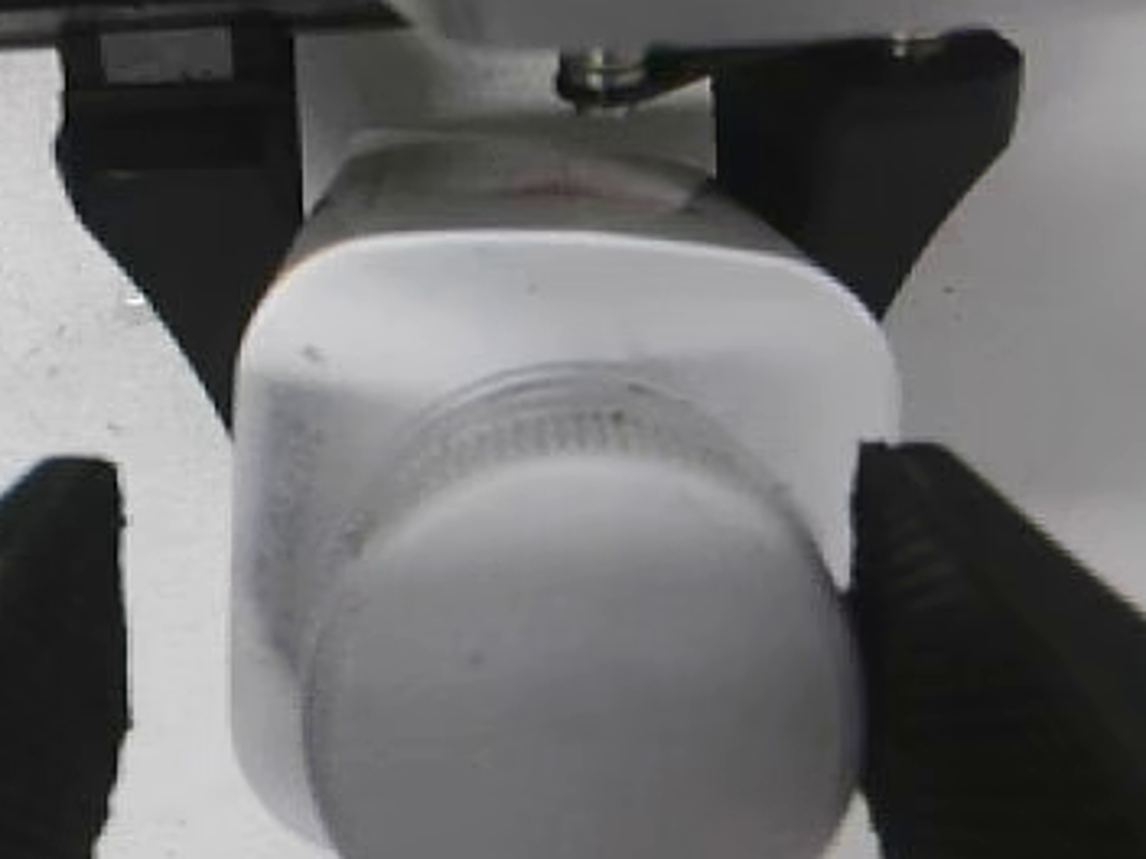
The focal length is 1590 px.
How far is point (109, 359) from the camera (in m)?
0.224
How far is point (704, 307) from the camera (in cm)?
13.0
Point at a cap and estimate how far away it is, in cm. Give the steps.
Position in the image: (577, 736)
Edges: (303, 709), (851, 659)
Size in the image = sqrt((851 - 303)**2 + (709 - 659)**2) = 550 px
Real size ~ 3.7 cm
Depth = focal length * real size / size in the image = 1590 * 3.7 / 550 = 10.7 cm
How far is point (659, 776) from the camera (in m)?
0.106
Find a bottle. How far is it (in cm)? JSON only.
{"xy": [564, 333], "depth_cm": 12.8}
